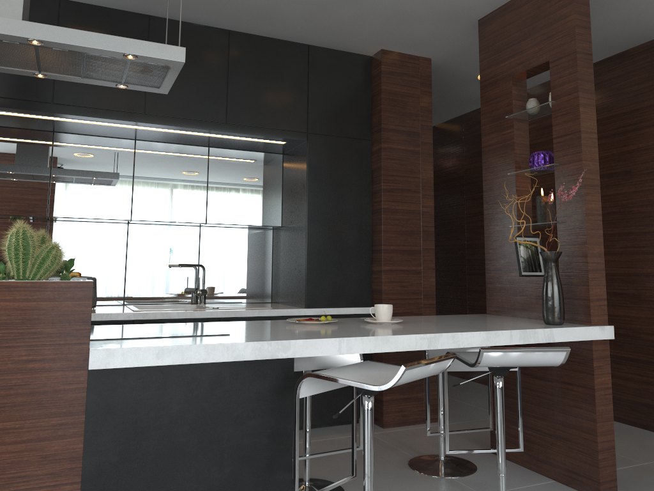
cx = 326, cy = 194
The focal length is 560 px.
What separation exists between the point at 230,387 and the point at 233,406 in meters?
0.07

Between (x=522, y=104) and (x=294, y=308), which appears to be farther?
(x=294, y=308)

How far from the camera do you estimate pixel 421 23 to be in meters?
3.57

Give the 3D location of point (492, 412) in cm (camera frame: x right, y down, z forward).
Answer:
(84, 110, 285)

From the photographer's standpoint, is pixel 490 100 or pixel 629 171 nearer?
pixel 490 100

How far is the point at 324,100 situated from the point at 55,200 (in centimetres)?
186

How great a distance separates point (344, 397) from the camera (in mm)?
3691

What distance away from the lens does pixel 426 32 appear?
3688 mm

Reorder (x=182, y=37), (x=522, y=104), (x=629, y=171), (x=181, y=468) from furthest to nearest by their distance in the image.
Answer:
(x=629, y=171), (x=182, y=37), (x=522, y=104), (x=181, y=468)

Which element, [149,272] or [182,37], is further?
[149,272]

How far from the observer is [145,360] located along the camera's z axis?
1.77m

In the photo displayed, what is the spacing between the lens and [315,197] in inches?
149

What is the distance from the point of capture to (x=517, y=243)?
9.97 ft

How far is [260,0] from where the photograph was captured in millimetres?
3278

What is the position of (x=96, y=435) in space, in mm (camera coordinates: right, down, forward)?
(-765, 794, 1869)

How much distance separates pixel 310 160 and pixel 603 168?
2118 mm

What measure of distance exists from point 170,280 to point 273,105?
4.70ft

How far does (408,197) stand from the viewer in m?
3.91

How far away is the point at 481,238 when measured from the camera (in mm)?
5231

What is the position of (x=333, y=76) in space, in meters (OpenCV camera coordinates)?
(0.05, -0.83, 3.94)

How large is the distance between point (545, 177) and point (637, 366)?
60.8 inches

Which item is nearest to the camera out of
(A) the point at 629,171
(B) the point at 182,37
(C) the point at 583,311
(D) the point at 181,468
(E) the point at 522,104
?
(D) the point at 181,468

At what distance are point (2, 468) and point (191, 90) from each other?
2384mm
